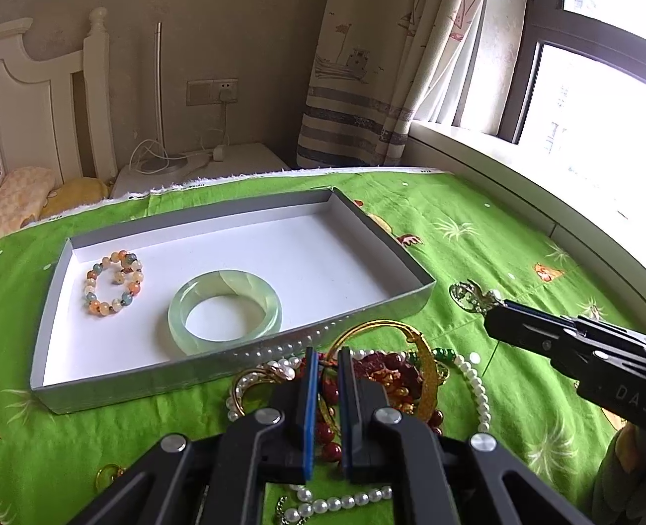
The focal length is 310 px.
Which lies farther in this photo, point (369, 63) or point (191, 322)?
point (369, 63)

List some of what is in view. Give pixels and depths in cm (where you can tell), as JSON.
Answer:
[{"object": "grey tray", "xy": [422, 283], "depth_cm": 23.4}, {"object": "pale green bangle", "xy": [224, 311]}, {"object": "gold bangle", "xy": [424, 353]}, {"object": "beaded bracelet", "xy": [114, 283]}]

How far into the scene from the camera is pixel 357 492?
0.124m

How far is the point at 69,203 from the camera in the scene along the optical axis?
61.1 centimetres

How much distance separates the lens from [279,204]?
315 millimetres

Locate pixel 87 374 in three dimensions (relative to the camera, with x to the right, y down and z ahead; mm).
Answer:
(-159, 72, 151)

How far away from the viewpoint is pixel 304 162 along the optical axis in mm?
844

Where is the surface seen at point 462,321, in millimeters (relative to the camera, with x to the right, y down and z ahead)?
(116, 48, 233)

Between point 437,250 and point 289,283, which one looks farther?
point 437,250

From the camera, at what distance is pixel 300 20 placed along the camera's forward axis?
2.650 feet

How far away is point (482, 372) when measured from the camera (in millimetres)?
194

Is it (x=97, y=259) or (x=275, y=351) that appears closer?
(x=275, y=351)

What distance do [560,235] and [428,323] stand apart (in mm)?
353

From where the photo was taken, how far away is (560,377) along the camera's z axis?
0.190 m

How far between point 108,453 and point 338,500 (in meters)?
0.132

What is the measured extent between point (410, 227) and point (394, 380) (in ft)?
0.682

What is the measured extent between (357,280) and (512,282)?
0.175 metres

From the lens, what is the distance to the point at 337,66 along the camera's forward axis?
2.276 ft
